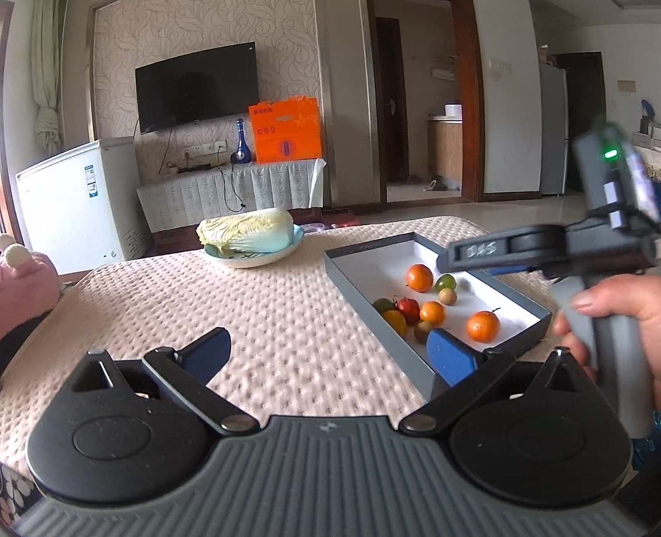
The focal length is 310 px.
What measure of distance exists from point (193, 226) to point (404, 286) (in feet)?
5.781

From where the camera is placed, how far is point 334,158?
2.234 meters

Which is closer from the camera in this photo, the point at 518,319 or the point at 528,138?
the point at 518,319

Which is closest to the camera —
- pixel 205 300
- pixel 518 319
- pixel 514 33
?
pixel 518 319

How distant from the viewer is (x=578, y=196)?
283.6 cm

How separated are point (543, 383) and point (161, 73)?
2.503 metres

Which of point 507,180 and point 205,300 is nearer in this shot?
point 205,300

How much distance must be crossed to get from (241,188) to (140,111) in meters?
1.083

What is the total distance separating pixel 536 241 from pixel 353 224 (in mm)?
1956

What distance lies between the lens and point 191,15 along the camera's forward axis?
160.9cm

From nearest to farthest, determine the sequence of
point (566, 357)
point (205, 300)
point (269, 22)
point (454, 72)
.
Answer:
point (566, 357) → point (205, 300) → point (269, 22) → point (454, 72)

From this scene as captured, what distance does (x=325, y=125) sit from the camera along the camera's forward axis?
212.6 cm

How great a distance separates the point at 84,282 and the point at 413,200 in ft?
8.505

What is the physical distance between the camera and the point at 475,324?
0.308m

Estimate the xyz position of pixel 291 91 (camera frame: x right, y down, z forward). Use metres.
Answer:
(-0.283, -1.231, 2.025)

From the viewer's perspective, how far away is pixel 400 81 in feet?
10.428

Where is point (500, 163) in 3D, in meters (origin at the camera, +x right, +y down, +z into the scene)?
(1.621, -0.903, 2.502)

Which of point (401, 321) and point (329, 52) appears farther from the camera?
point (329, 52)

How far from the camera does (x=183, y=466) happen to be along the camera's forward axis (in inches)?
1.60

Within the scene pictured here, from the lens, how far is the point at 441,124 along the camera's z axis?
313.8cm

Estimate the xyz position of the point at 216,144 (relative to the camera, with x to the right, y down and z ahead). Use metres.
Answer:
(-0.839, -0.854, 2.078)

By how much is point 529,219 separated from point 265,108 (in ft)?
7.299

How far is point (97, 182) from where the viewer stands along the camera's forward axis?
55.83 inches
